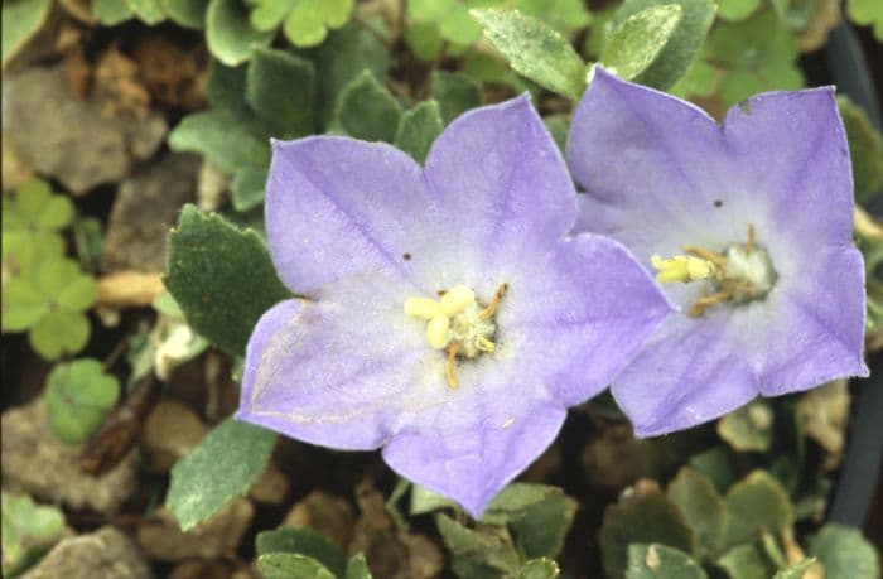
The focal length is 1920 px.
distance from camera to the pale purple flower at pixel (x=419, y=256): 188 millimeters
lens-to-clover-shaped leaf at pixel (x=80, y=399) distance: 228 millimeters
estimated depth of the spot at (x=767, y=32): 234 millimeters
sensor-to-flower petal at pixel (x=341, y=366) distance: 184 millimeters
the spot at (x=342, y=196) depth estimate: 180 millimeters
